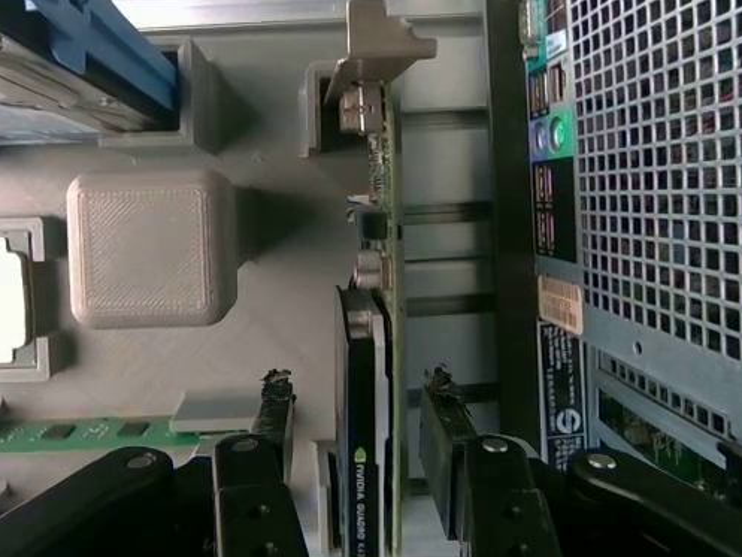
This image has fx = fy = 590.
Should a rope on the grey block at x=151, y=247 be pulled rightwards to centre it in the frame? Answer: yes
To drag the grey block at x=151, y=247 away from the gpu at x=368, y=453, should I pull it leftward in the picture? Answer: yes
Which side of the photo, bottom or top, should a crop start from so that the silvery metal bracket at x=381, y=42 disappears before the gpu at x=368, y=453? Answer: top
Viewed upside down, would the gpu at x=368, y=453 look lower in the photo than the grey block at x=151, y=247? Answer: no
